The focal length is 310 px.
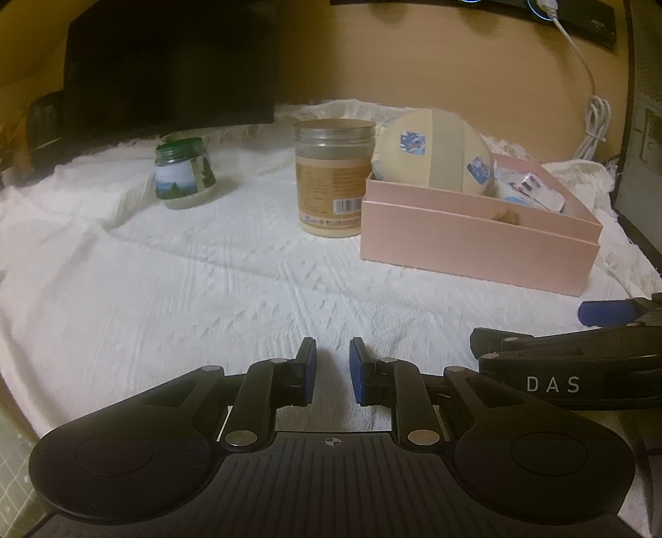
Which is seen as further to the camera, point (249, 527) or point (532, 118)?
point (532, 118)

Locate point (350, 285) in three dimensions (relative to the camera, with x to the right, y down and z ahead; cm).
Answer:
(1.2, 0.6, 22.8)

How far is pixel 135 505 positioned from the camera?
0.034 metres

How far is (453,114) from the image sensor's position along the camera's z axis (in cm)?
22.2

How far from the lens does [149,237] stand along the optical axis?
0.296 m

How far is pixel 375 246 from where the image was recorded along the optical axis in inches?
9.69

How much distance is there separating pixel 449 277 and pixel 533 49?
38.8 cm

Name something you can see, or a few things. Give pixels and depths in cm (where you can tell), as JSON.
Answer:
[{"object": "small green-lidded jar", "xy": [183, 174], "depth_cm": 33.4}, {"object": "dark monitor", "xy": [165, 61]}, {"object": "tan jar", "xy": [332, 175], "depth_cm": 25.6}]

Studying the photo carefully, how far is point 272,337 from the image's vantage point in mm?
184

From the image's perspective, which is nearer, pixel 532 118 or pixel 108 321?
pixel 108 321

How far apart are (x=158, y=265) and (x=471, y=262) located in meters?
0.270

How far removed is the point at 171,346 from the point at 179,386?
111 mm

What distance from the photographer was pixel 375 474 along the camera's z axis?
50 millimetres

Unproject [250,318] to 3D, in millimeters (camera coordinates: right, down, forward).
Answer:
(-55, 28, 197)

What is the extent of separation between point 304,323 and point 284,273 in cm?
6.0

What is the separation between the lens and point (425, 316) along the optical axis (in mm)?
199

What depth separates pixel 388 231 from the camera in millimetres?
235

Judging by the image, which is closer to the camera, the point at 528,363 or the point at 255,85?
the point at 528,363
